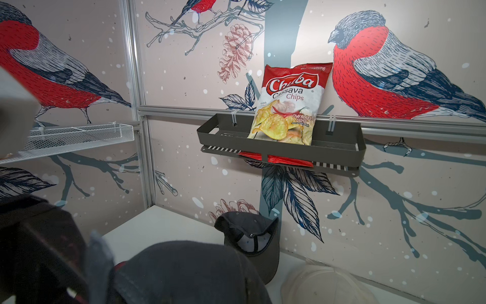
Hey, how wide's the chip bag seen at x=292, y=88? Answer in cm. around 16 cm
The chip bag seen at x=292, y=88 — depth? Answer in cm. around 43 cm
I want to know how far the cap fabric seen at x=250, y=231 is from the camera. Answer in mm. around 577 mm
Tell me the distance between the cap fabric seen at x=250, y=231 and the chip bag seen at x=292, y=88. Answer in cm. around 44 cm
